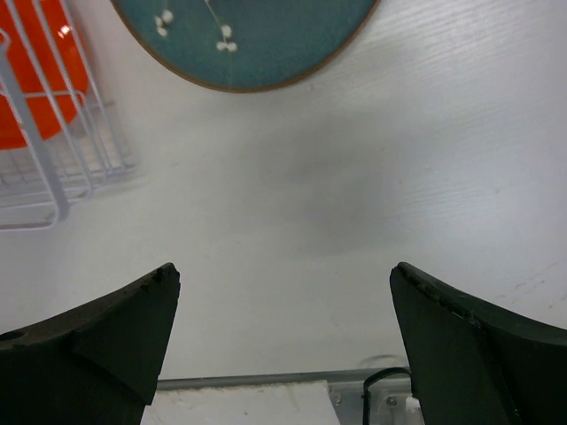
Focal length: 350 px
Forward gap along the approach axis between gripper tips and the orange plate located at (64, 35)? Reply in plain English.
Moving straight along its axis, the tool tip reaches the level of the orange plate located at (64, 35) after 22.9 cm.
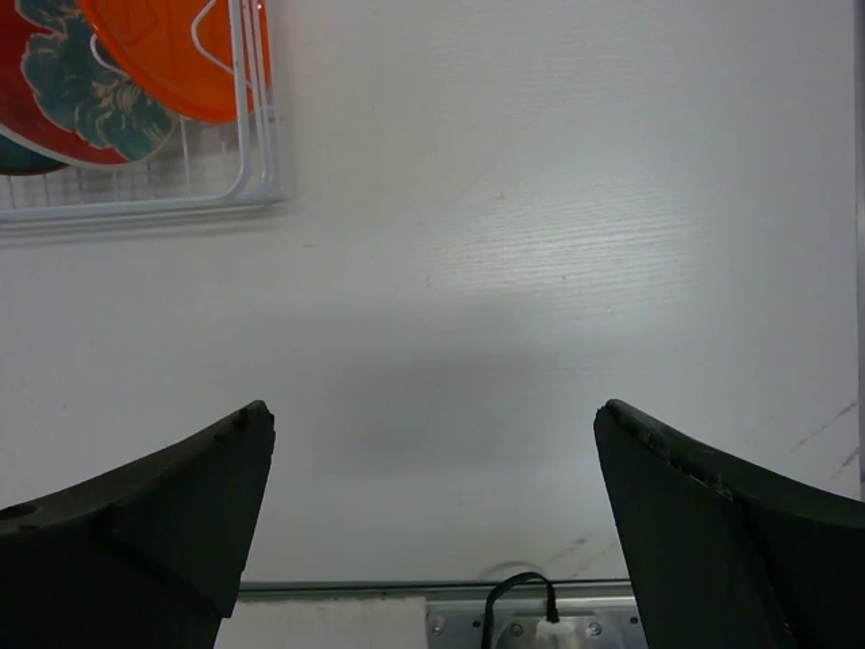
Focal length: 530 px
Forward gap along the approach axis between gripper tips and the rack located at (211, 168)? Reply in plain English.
Moving straight along its axis, the tool tip reaches the level of the rack located at (211, 168) after 28.6 cm.
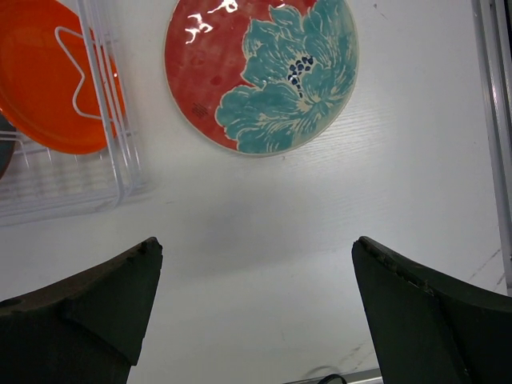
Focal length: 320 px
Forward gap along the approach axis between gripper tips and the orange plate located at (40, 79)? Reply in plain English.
Moving straight along its axis, the tool tip reaches the level of the orange plate located at (40, 79) after 18.5 cm.
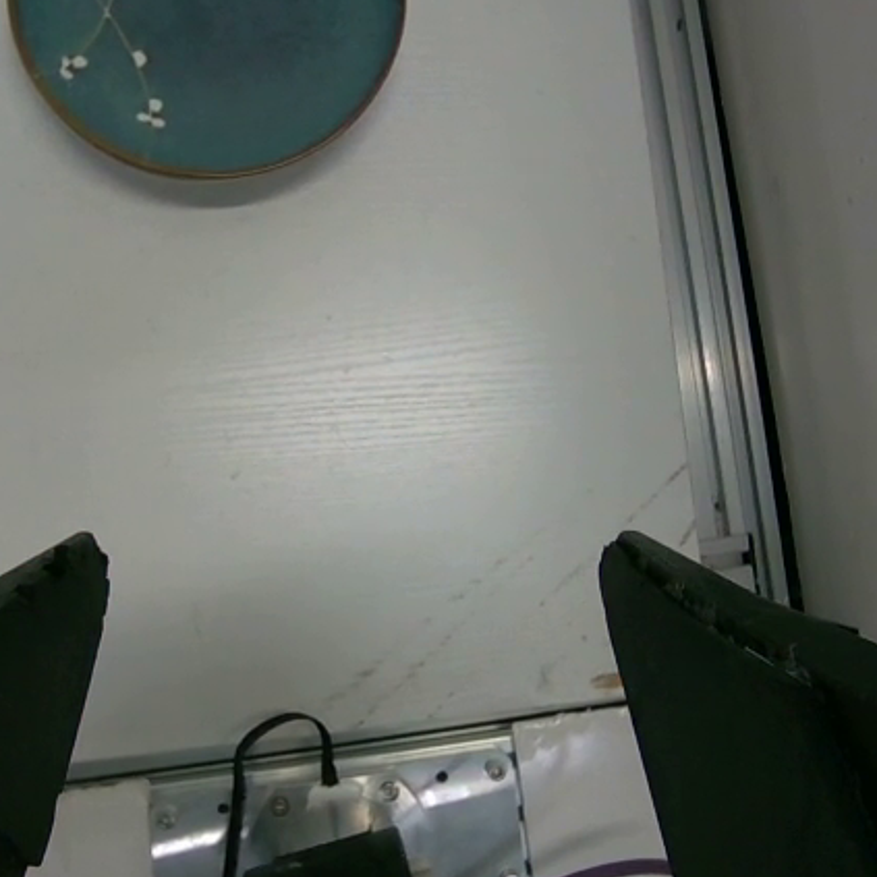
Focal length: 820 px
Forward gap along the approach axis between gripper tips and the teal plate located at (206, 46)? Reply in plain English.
Moving straight along its axis, the tool tip reaches the level of the teal plate located at (206, 46) after 37.7 cm.
